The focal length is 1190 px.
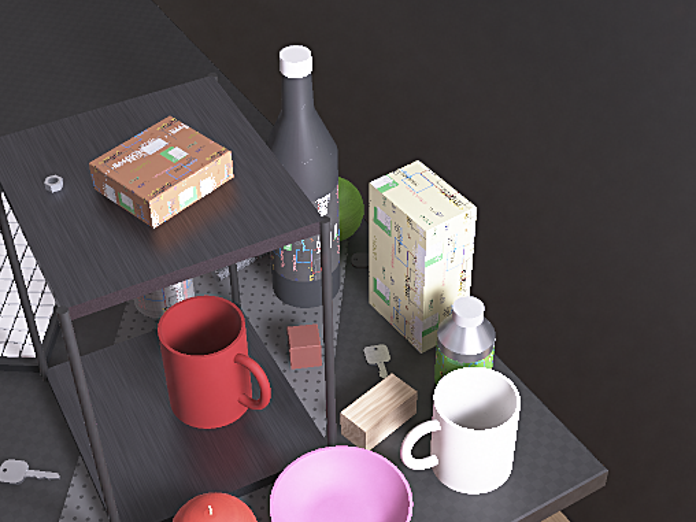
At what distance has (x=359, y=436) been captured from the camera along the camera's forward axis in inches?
45.06

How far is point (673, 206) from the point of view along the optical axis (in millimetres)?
1349

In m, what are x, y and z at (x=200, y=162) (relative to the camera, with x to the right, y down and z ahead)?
(-0.118, -0.079, 0.950)

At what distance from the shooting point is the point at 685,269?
1.372 metres

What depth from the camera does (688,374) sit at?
144.2 cm

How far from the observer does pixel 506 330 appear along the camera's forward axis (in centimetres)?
180.0

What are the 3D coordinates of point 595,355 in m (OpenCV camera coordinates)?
(0.335, 0.128, 1.608)

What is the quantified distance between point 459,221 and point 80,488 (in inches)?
17.49

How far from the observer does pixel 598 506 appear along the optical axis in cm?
175.4

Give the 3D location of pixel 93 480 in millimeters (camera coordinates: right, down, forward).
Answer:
(-239, 206, 1113)

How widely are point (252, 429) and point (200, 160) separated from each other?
32.0cm

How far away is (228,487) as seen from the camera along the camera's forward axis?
110.6 cm

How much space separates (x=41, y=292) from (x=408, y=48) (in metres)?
0.702

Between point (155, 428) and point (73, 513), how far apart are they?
0.372 feet

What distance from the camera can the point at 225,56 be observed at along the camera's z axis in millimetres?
2397

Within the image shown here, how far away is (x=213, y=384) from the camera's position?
3.660 ft

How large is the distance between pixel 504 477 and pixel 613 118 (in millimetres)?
483
